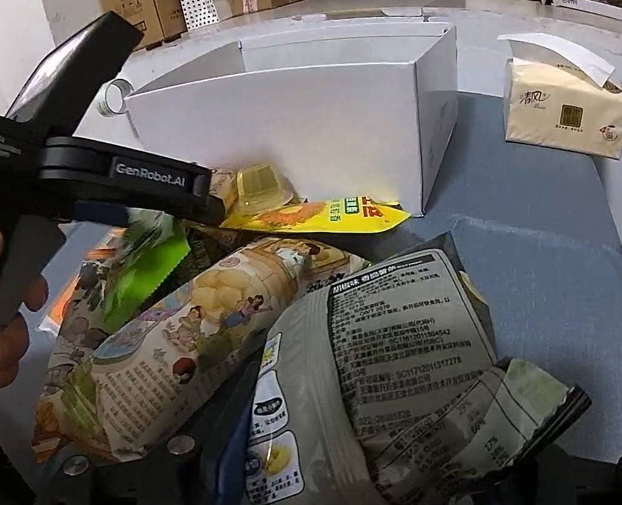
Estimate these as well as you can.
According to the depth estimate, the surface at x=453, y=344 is 91 millimeters from the camera.
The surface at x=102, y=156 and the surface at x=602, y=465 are 200 millimeters apart.
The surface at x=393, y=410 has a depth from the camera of 83 millimeters.
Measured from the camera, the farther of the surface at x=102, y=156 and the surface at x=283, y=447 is the surface at x=102, y=156.
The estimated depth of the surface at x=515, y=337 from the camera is 184 millimeters.
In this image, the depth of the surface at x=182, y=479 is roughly 67 millimeters.
